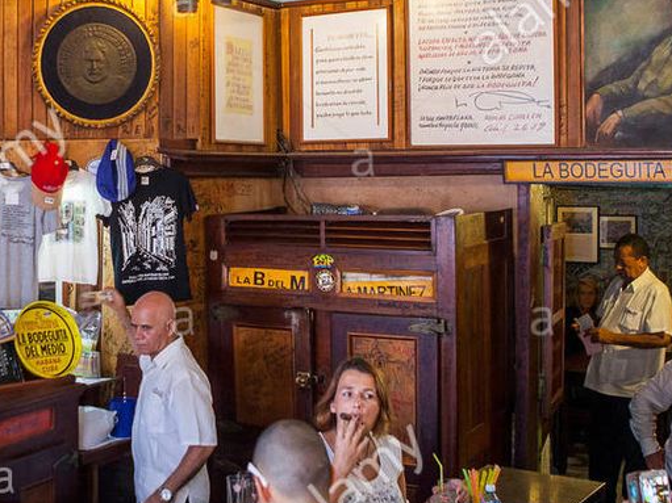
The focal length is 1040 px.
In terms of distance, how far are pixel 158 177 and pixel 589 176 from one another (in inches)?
98.2

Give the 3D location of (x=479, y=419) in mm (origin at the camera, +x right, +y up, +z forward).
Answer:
(818, -987, 6396)

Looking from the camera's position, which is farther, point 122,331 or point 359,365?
point 122,331

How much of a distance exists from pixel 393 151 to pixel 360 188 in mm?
448

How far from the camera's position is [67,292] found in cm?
601

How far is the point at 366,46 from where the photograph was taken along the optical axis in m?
6.89

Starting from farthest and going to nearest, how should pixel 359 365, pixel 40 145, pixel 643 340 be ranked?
pixel 643 340
pixel 40 145
pixel 359 365

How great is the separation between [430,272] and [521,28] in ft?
5.24

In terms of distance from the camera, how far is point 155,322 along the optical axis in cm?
473

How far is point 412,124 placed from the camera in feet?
22.3

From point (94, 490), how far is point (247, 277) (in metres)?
1.63

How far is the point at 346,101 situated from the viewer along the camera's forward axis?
697 centimetres

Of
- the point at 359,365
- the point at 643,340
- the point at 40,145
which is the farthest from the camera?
the point at 643,340

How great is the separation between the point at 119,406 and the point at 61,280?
81 cm

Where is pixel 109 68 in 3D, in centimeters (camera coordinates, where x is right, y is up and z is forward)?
(-133, 108, 600)

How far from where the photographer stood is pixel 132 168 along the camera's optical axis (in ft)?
19.2

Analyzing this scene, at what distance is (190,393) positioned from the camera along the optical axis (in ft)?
15.1

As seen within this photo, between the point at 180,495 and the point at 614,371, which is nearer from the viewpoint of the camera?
the point at 180,495

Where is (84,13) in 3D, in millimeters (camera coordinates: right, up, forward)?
(-1463, 1397, 5916)

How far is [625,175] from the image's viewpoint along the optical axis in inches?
247

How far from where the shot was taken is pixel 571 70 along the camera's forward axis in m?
6.36

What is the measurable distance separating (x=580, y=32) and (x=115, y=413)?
3469 mm
